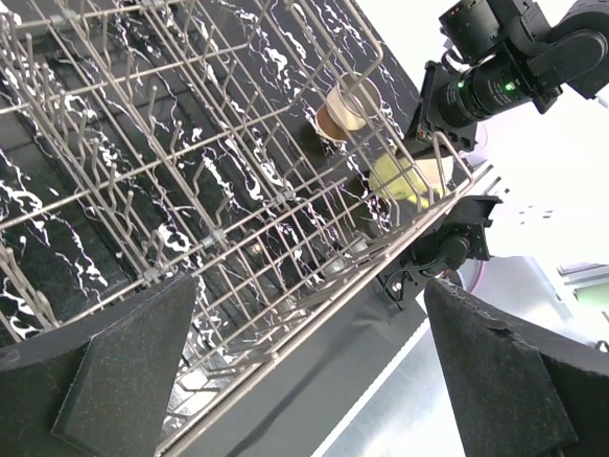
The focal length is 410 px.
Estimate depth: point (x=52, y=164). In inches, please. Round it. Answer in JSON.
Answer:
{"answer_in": 18}
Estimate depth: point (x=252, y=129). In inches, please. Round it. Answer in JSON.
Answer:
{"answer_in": 23}
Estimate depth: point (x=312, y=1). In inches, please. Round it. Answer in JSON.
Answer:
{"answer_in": 29}
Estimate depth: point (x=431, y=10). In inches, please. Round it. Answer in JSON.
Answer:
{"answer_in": 29}
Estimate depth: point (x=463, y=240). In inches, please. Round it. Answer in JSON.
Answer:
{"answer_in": 21}
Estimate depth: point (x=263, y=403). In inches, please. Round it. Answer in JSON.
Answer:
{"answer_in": 18}
